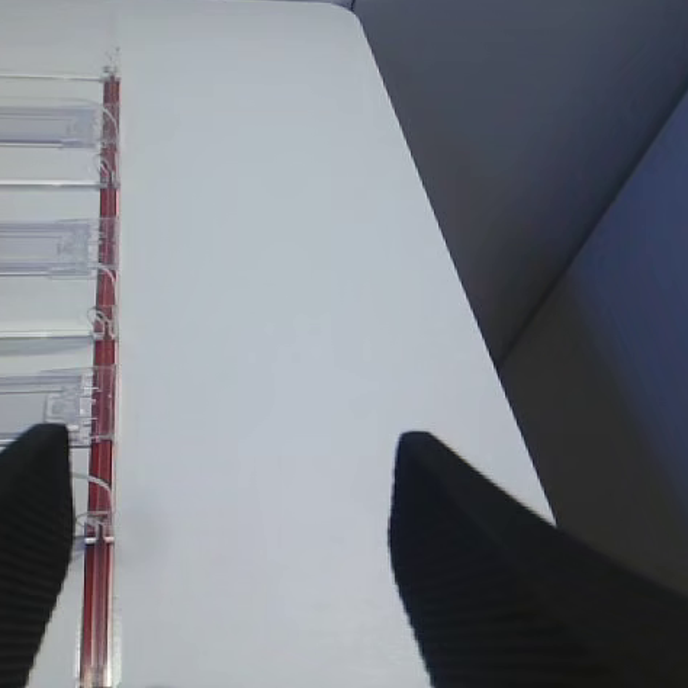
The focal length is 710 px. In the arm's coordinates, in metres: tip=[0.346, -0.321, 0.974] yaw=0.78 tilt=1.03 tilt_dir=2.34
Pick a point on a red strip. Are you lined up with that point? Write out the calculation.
Red strip: pixel (105, 369)
Spot straight below the gripper: (223, 679)
Error right in the picture ≈ -0.059 m
Error up in the picture ≈ 0.136 m
Picture right, in the arm's axes = (cos(yaw), sin(yaw)) = (cos(0.78), sin(0.78)) = (0.711, 0.703)
Picture up, in the arm's axes = (-sin(yaw), cos(yaw)) = (-0.703, 0.711)
Move = error right × picture right + error up × picture up = -0.059 × (0.711, 0.703) + 0.136 × (-0.703, 0.711) = (-0.138, 0.055) m
Goal = tip + move = (0.346, -0.321) + (-0.138, 0.055) = (0.208, -0.266) m
Distance to move = √((-0.138)² + 0.055²) = 0.149 m
Lined up (within 0.02 m)? 0.149 ≥ 0.02, so no
